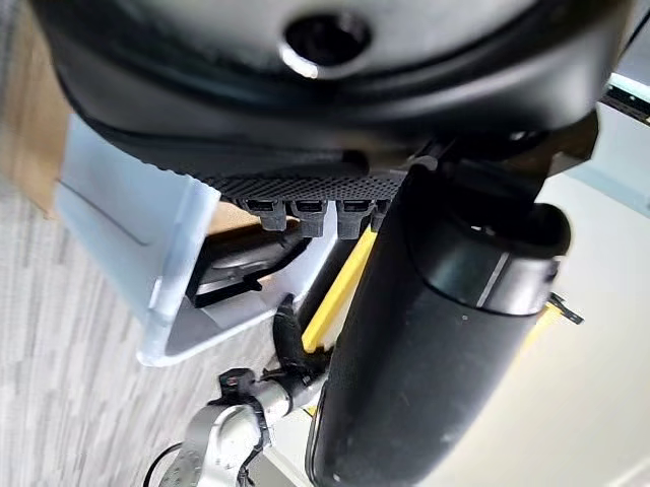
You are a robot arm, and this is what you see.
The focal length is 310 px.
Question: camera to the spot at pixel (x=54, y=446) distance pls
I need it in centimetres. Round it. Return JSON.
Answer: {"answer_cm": 102}

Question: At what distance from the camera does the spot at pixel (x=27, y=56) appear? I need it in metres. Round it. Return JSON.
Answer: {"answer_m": 0.44}

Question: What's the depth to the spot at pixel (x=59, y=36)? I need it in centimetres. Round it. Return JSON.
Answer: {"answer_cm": 4}

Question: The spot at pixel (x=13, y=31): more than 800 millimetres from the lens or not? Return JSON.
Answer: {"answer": false}

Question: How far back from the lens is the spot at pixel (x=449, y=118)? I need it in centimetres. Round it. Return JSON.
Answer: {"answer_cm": 5}

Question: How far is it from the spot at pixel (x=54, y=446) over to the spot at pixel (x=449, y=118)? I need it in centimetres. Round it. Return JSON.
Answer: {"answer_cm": 152}

